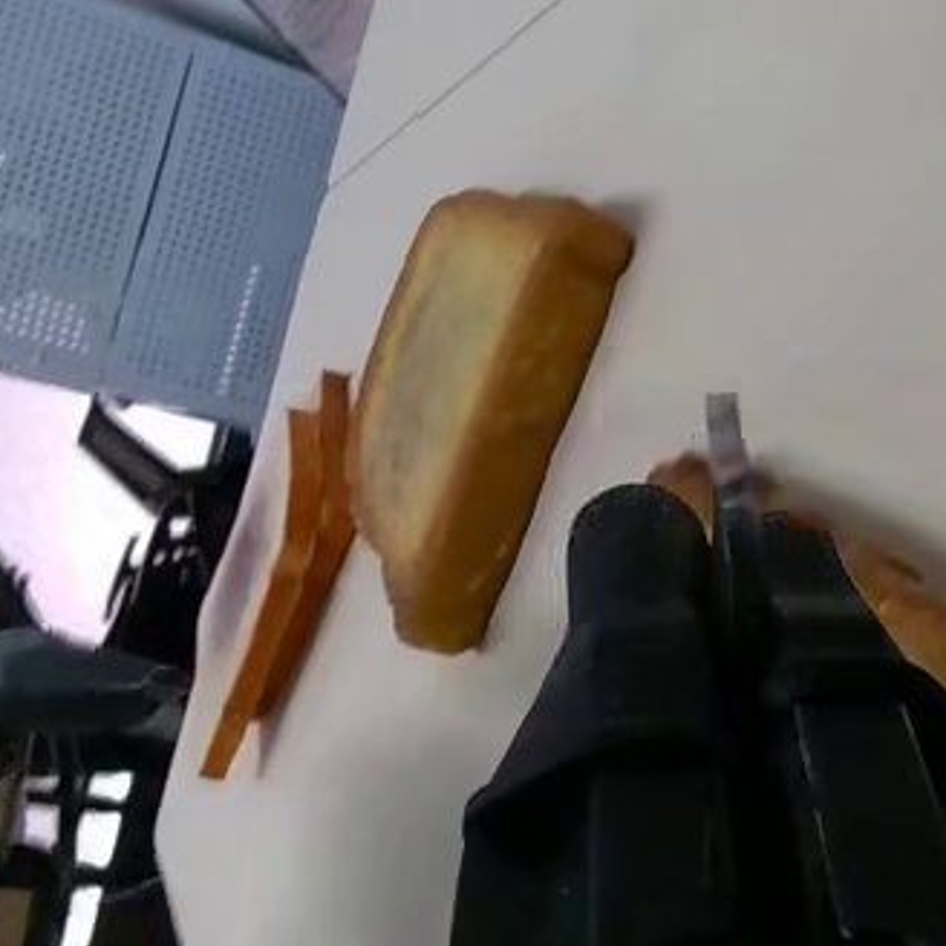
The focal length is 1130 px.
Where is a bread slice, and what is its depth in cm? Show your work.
Pixel: (497, 312)
Endpoints: (389, 591), (541, 196)
Apparent size = sqrt((541 - 389)^2 + (591 - 196)^2) = 423 px
Physical size ≈ 11.2 cm
Depth = focal length * physical size / apparent size = 1130 * 11.2 / 423 = 29.9 cm
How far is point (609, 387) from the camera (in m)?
0.291
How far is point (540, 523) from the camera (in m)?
0.295
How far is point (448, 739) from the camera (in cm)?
32.0
